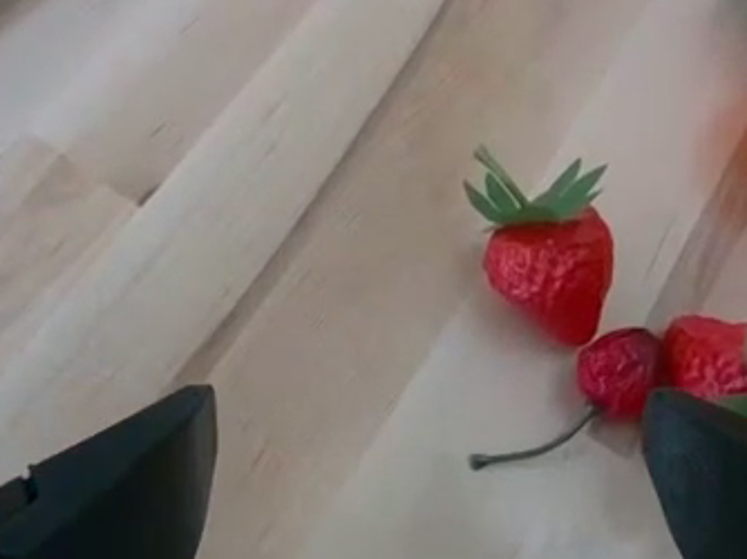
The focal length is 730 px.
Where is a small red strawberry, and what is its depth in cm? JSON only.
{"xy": [549, 262], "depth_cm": 17.2}
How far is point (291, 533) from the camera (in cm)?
17.2
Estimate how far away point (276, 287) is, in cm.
19.4
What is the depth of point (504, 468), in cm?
17.9
